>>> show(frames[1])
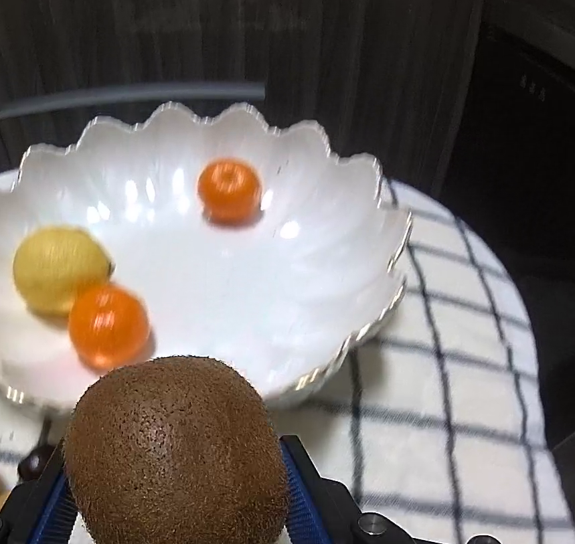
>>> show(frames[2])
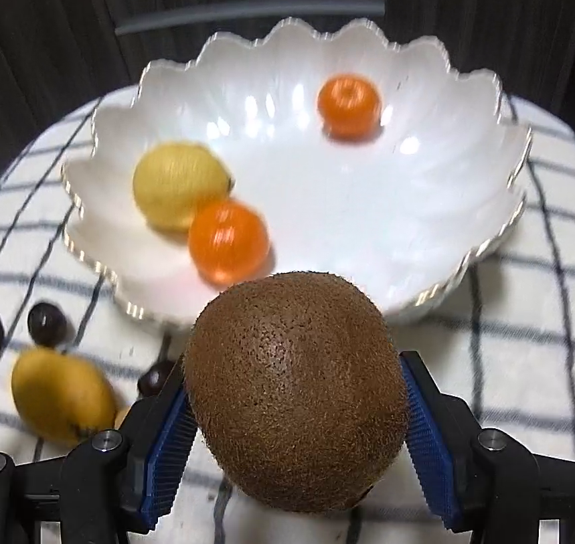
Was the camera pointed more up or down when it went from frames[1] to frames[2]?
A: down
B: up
A: down
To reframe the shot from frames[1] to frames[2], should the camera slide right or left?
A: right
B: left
B: left
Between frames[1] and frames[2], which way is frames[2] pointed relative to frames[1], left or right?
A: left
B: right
A: left
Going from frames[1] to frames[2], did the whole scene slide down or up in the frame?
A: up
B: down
A: up
